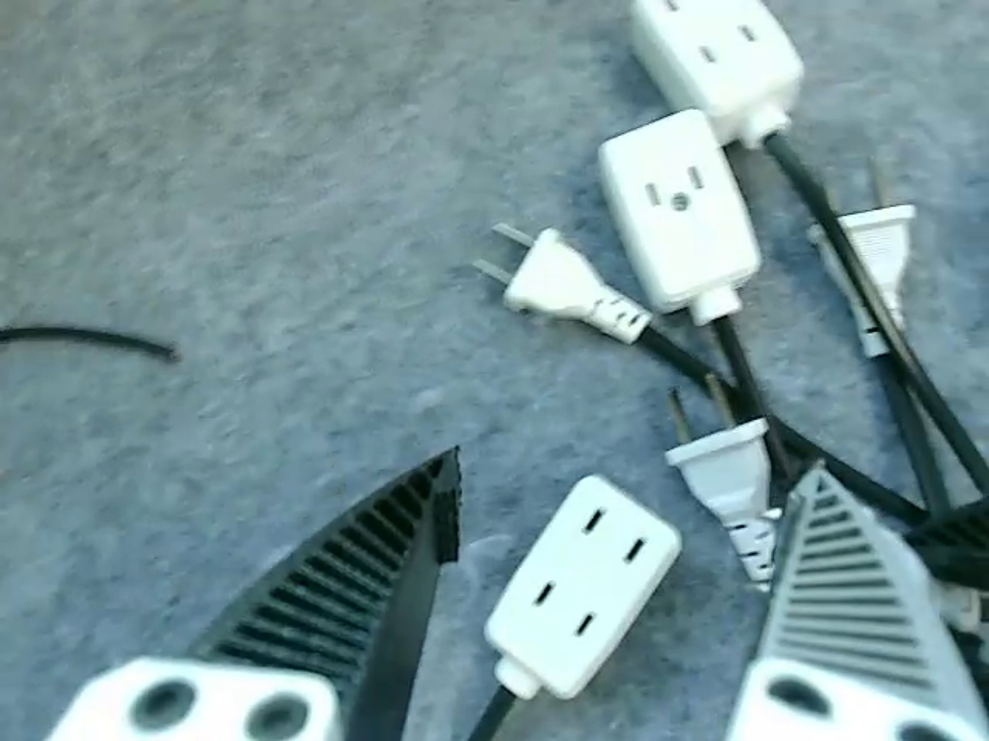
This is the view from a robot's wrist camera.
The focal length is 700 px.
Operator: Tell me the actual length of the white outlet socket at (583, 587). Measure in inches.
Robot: 2.3 inches.
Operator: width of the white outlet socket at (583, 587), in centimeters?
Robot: 2.9 centimeters.
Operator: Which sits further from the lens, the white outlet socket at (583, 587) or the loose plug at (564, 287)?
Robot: The loose plug.
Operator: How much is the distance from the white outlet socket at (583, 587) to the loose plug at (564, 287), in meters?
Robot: 0.082 meters.
